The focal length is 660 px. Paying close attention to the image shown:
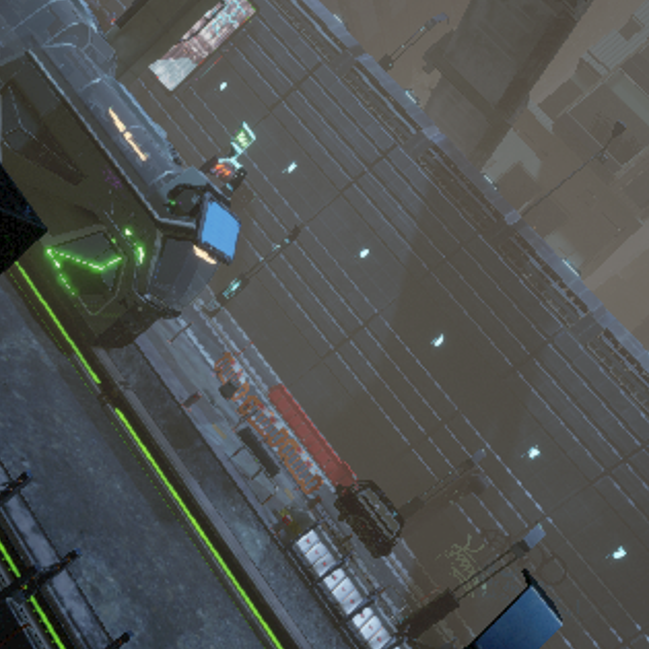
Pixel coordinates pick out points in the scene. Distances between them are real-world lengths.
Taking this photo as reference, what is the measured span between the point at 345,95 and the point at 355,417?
53.4 ft

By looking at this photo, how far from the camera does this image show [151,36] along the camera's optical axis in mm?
22607

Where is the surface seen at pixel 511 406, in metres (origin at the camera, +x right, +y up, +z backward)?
(8.56, -3.89, -31.16)

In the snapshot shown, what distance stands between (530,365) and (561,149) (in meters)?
26.4

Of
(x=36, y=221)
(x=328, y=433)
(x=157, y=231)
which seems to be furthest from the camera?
(x=328, y=433)

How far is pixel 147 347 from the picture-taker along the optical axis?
19690 mm

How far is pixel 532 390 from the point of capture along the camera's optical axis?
3087 centimetres

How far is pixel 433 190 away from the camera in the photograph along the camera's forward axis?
3278 centimetres

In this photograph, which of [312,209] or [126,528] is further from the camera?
[312,209]

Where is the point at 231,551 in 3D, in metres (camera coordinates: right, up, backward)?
(-2.31, -5.58, -15.81)

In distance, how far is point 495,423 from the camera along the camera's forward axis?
31199 mm

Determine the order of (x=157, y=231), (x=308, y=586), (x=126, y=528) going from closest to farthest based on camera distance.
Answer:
(x=126, y=528)
(x=157, y=231)
(x=308, y=586)

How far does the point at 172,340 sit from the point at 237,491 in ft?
20.5

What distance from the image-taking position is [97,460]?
14.8m

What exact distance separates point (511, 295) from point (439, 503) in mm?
10197

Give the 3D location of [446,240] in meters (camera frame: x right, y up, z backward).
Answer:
(5.71, 3.98, -32.41)

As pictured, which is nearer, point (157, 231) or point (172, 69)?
point (157, 231)

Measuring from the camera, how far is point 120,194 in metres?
16.6

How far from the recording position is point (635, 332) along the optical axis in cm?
5920

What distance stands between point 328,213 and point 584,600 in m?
21.5

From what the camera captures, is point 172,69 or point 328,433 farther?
point 172,69

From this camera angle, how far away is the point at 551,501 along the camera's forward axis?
30356 millimetres

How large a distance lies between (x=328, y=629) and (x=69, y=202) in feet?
42.8
